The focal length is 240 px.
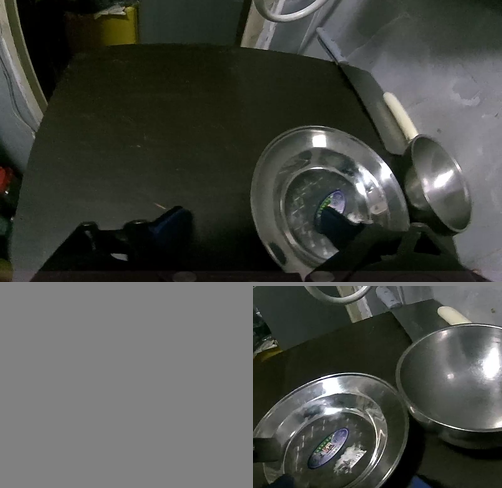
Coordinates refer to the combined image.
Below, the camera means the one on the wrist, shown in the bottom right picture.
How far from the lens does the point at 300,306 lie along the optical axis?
37.38 inches

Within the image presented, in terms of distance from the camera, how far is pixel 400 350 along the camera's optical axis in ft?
0.98

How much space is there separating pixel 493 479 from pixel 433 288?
0.30 metres

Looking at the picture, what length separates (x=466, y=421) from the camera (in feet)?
0.58

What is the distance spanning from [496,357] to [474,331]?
29 mm

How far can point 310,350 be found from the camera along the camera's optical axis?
0.37 metres

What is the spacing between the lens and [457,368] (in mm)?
202

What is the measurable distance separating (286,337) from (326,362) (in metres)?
0.79

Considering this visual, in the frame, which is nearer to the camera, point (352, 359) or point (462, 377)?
point (462, 377)

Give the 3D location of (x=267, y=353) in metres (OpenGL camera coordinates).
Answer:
(-0.723, 0.239, -1.498)

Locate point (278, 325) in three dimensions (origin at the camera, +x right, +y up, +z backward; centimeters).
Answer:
(-42.2, 27.8, -97.9)

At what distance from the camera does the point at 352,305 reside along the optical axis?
64.7cm

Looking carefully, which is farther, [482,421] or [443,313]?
[443,313]

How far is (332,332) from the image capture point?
0.40 meters

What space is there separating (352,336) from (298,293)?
0.69 metres

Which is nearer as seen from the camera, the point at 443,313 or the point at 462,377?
the point at 462,377

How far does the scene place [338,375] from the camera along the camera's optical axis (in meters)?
0.24
